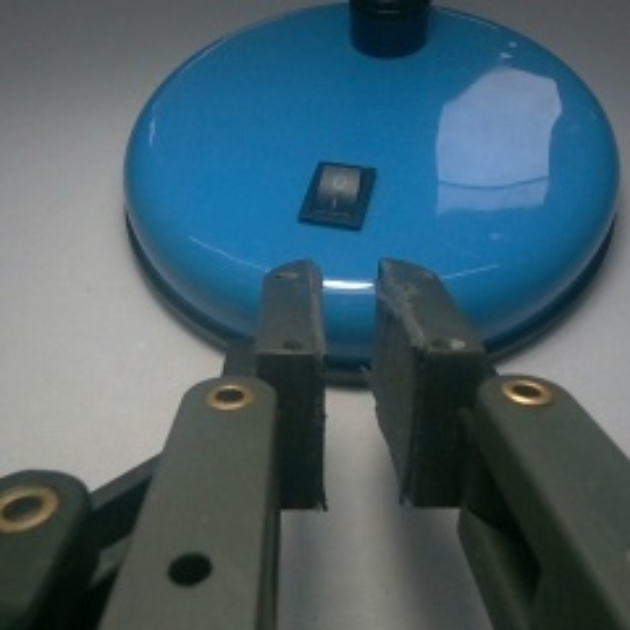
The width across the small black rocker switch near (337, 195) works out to 1.5 cm.
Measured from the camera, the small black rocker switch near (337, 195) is 13.8 cm away.
